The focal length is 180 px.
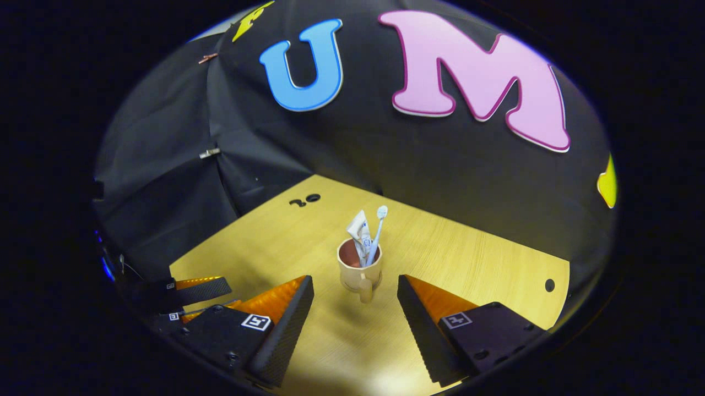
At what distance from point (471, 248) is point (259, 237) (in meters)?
0.60

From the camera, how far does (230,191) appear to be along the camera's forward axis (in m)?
0.79

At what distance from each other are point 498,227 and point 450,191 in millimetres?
187

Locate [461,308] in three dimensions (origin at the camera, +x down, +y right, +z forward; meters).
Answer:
(0.075, 0.068, 0.076)

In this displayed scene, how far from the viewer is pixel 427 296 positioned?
10.0cm

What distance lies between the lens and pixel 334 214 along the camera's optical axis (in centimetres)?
53.6

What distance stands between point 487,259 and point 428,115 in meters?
0.39

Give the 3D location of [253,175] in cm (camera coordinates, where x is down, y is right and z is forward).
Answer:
(-15.2, -48.3, 75.2)

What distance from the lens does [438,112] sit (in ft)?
0.84

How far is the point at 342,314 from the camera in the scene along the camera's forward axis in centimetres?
27.4

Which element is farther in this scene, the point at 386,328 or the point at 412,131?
the point at 412,131

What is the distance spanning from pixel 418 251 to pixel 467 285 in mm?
155

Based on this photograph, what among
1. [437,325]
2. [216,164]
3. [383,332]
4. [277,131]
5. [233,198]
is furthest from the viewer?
[233,198]

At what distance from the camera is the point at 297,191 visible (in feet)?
2.20

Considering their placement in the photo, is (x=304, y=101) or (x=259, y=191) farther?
(x=259, y=191)

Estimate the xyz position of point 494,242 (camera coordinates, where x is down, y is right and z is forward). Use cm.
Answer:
(12.3, 38.1, 35.5)

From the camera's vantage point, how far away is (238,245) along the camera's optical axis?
1.489 ft

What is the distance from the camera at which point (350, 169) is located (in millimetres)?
554

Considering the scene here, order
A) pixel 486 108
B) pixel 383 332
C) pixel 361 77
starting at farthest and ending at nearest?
pixel 361 77, pixel 383 332, pixel 486 108

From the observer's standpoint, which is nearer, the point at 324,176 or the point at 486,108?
the point at 486,108

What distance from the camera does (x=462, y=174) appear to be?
32.6 centimetres

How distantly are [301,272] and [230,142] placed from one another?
707 millimetres

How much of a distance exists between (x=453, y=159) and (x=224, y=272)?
0.66 m
